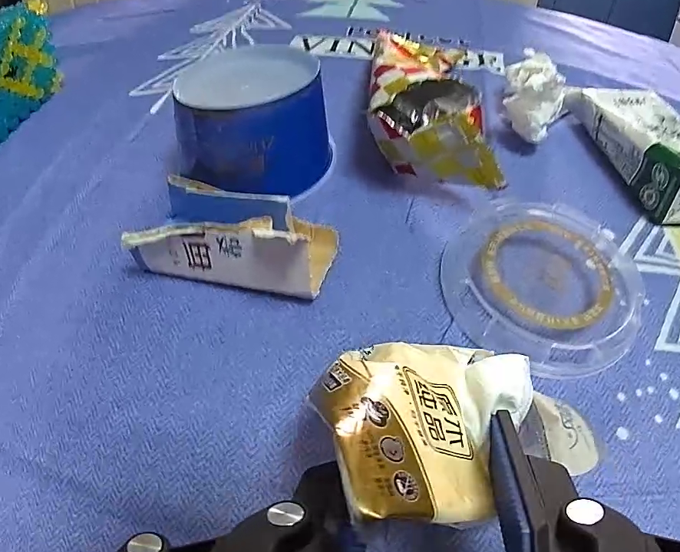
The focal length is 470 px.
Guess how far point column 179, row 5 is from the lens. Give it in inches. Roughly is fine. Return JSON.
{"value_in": 18}

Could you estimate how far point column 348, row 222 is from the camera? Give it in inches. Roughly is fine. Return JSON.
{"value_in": 8}

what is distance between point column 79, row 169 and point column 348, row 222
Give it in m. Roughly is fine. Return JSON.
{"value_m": 0.17}

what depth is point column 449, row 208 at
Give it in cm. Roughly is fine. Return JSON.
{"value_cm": 22}

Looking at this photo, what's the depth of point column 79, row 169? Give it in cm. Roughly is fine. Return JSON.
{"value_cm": 25}

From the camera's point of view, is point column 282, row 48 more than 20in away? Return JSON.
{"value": false}

